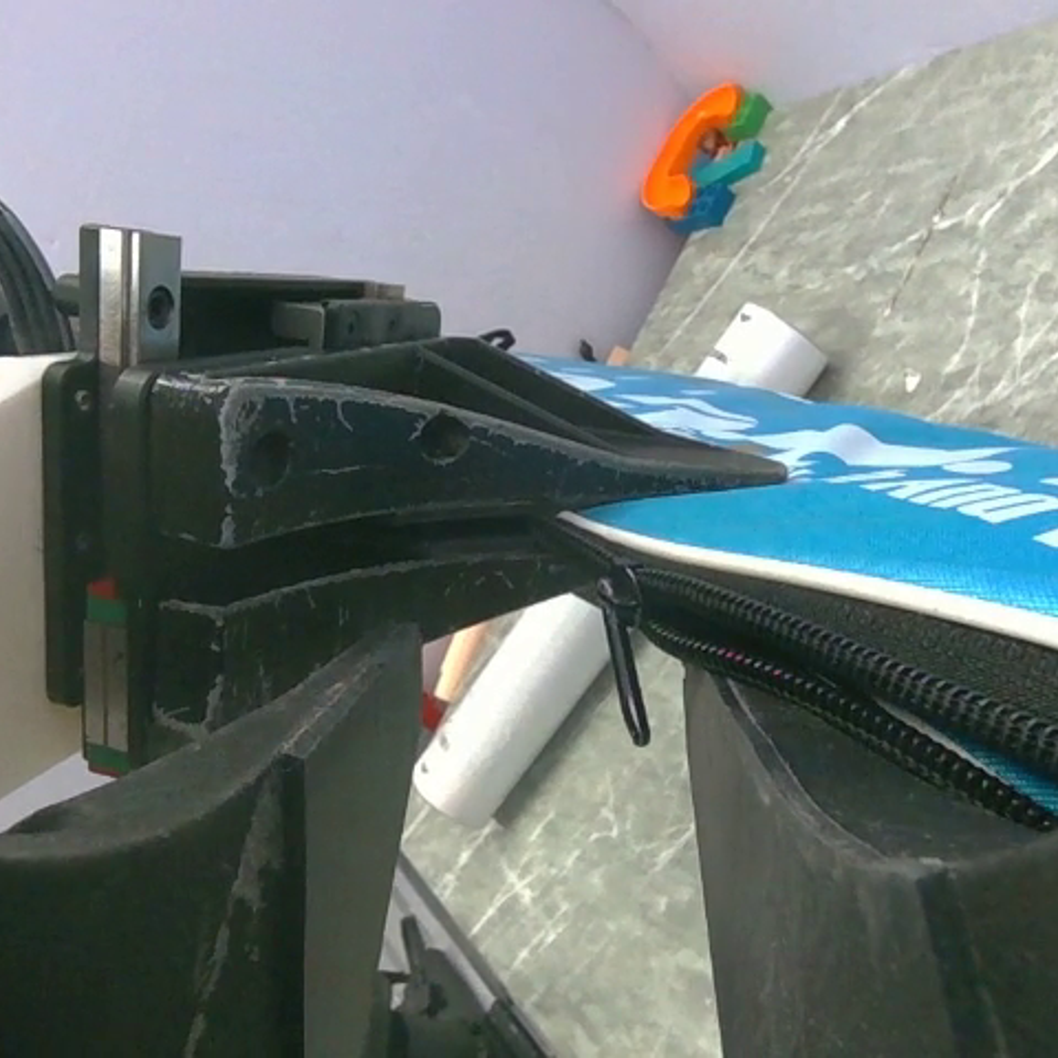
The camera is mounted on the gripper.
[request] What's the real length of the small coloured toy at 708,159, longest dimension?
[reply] 13.3 cm
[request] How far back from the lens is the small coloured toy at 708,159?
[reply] 85.4 cm
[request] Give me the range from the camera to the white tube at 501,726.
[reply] 64.7 cm
